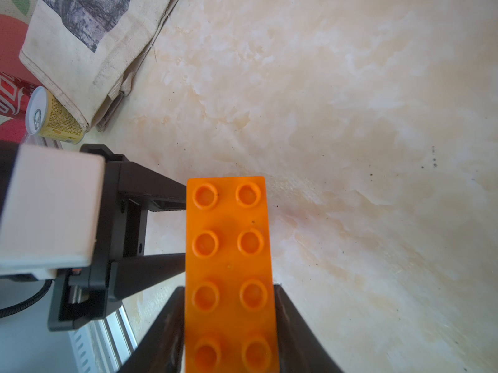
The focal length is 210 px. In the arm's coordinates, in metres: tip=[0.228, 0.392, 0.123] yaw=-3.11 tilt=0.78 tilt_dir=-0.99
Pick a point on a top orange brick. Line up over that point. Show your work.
Top orange brick: at (229, 258)
Spot straight below the gripper: (226, 299)
Error right in the image ≈ 0.010 m
Error up in the image ≈ 0.020 m
Image right, in the arm's axes = (cos(yaw), sin(yaw)) = (cos(-3.11), sin(-3.11)) = (-1.000, -0.032)
Image up, in the arm's axes = (-sin(yaw), cos(yaw)) = (0.032, -1.000)
Move = error right · image right + error up · image up = 0.010 · (-1.000, -0.032) + 0.020 · (0.032, -1.000) = (-0.009, -0.020) m
Goal = tip + move = (0.228, 0.392) + (-0.009, -0.020) = (0.219, 0.372) m
Distance to move = √((-0.009)² + (-0.020)²) = 0.022 m
Already lined up (within 0.02 m)? 0.022 ≥ 0.02, so no
